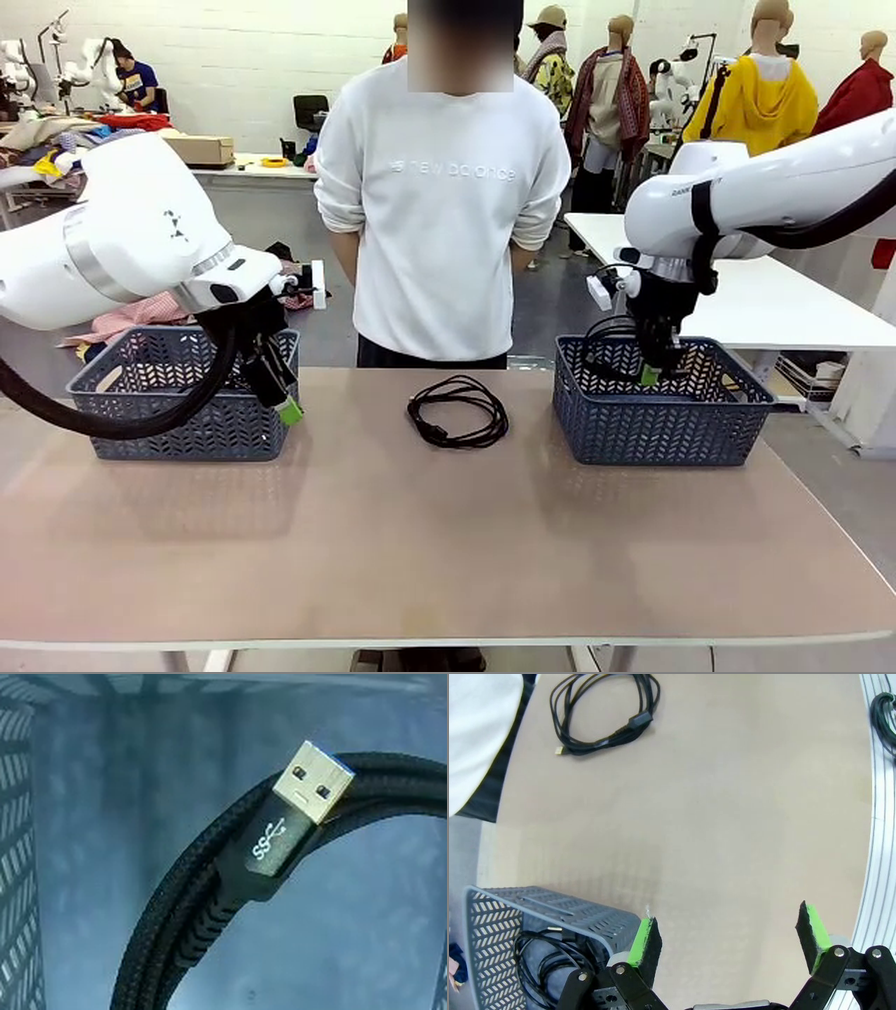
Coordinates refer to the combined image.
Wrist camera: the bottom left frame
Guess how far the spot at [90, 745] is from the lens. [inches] The depth is 10.2 inches.
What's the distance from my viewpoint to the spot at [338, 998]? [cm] I'd estimate 30.4 centimetres.
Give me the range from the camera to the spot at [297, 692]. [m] I'd estimate 0.265 metres.
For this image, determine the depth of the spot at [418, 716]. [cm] Estimated at 27.6 centimetres.
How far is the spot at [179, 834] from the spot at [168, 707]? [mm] Just about 56 millimetres.
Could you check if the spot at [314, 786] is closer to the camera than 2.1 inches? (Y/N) N.
